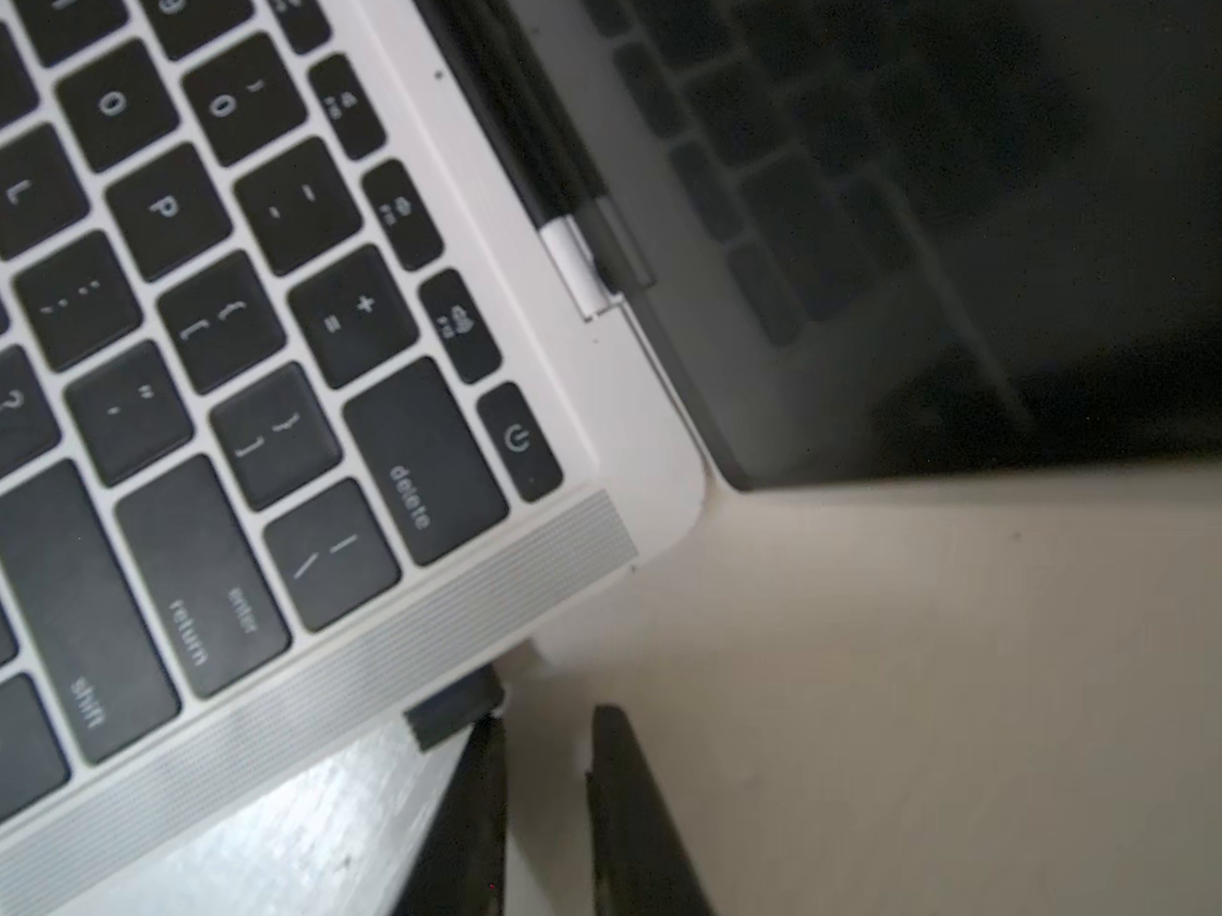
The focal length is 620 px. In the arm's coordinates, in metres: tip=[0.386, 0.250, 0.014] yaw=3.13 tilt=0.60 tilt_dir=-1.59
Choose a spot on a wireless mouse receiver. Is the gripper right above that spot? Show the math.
Wireless mouse receiver: at (454, 705)
Where the gripper would land: (531, 755)
Gap right in the picture ≈ -0.011 m
Gap up in the picture ≈ 0.009 m
Picture right, in the arm's axes = (cos(yaw), sin(yaw)) = (cos(3.13), sin(3.13)) = (-1.000, 0.012)
Picture up, in the arm's axes = (-sin(yaw), cos(yaw)) = (-0.012, -1.000)
Move = gap right * picture right + gap up * picture up = -0.011 * (-1.000, 0.012) + 0.009 * (-0.012, -1.000) = (0.011, -0.009) m
Goal = tip + move = (0.386, 0.250) + (0.011, -0.009) = (0.397, 0.241) m
Length of the move = sqrt(0.011^2 + (-0.009)^2) = 0.014 m
Lined up (within 0.02 m)? 0.014 < 0.02, so yes
